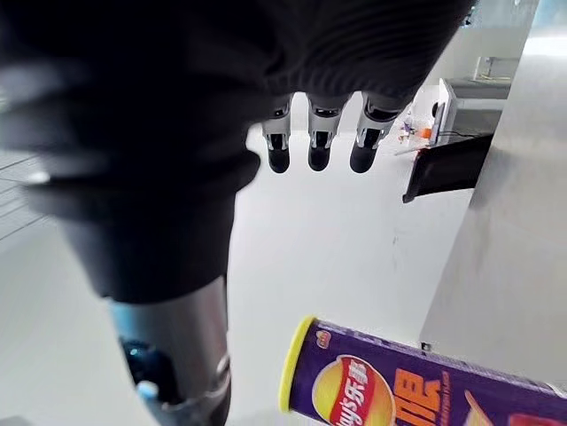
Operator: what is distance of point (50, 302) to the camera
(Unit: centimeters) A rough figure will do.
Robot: 113
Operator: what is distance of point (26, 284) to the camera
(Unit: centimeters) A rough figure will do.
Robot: 121
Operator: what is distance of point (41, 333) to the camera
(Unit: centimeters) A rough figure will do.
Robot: 102
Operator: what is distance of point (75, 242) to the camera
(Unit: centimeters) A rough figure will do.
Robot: 6
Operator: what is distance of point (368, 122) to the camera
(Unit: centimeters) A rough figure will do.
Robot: 15
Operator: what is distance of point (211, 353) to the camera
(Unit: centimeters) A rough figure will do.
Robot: 7
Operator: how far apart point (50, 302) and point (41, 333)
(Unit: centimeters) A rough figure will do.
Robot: 15
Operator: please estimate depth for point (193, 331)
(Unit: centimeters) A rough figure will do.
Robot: 7
